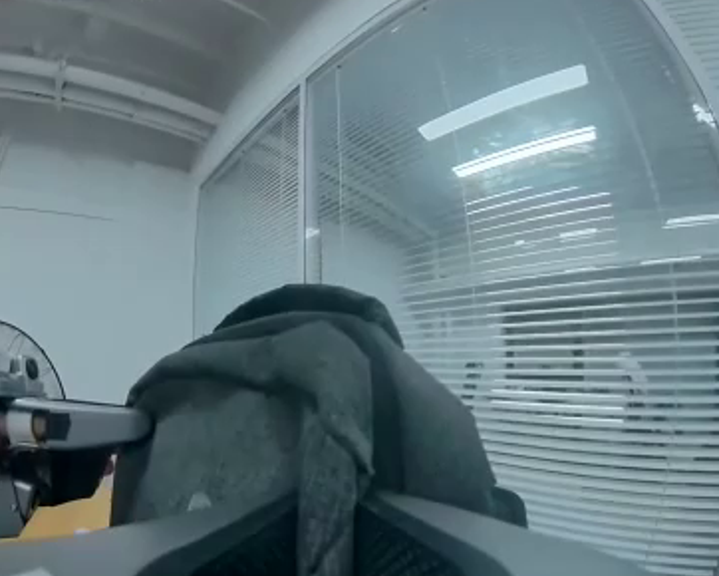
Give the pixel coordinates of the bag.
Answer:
[288, 408]

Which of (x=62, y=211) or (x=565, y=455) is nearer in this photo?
(x=565, y=455)

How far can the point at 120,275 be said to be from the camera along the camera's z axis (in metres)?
1.488

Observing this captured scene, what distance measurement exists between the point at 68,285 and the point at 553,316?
2.120 meters

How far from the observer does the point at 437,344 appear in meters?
0.641

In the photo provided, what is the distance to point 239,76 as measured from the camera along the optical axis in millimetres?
1602

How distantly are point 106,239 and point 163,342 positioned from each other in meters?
0.731

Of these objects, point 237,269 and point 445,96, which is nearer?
point 445,96

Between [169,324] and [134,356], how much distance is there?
29.1cm

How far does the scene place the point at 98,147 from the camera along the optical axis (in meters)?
1.504

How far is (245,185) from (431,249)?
1.005 meters

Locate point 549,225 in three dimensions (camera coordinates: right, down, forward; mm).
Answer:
(352, -126, 527)

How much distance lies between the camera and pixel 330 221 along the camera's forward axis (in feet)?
3.016

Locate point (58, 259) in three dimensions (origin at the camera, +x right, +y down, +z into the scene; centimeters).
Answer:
(-167.6, -24.9, 125.0)

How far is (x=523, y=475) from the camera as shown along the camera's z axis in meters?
0.468

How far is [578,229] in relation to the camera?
49.0 centimetres

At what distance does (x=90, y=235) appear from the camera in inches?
55.26

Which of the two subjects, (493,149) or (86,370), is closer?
(493,149)
